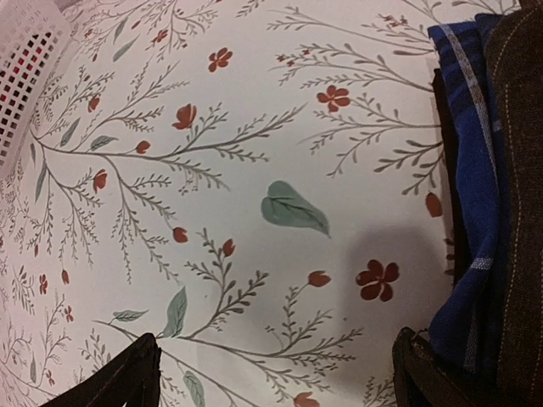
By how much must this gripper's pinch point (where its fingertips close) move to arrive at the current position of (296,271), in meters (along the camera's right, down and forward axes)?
(0.008, -0.024, 0.021)

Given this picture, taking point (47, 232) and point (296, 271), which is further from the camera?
point (47, 232)

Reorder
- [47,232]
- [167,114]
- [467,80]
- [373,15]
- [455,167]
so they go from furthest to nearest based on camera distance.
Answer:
[47,232]
[167,114]
[373,15]
[455,167]
[467,80]

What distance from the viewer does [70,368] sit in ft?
0.485

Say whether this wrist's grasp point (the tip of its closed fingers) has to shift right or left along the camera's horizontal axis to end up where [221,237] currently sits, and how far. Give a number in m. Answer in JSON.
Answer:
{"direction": "left", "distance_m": 0.024}

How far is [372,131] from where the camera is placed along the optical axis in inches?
4.54

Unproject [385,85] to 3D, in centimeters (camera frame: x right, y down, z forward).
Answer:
(5.1, -5.3, 11.7)

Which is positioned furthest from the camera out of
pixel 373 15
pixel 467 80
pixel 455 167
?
pixel 373 15

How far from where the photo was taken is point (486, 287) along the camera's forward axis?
0.224 ft

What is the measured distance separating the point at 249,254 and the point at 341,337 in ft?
0.169

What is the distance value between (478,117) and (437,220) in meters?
0.043

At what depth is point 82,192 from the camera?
171 mm

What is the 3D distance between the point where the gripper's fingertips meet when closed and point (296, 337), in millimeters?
17

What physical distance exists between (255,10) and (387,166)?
127mm

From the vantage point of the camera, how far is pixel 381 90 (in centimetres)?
11.7

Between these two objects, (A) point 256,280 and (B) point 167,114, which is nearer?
(A) point 256,280

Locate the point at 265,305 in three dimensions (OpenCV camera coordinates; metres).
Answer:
(-0.003, 0.043, 0.115)

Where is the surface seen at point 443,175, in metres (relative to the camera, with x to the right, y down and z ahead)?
(0.068, -0.011, 0.102)

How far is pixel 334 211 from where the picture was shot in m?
0.114

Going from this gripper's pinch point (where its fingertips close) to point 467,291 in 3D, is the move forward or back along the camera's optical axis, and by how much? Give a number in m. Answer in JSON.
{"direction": "back", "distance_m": 0.024}

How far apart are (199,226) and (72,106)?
0.608 ft

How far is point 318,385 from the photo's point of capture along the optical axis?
0.331ft

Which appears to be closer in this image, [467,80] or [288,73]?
[467,80]

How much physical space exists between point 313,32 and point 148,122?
0.356 ft

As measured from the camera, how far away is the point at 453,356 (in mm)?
68

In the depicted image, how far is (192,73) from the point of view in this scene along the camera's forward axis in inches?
6.18

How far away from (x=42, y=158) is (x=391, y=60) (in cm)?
28.3
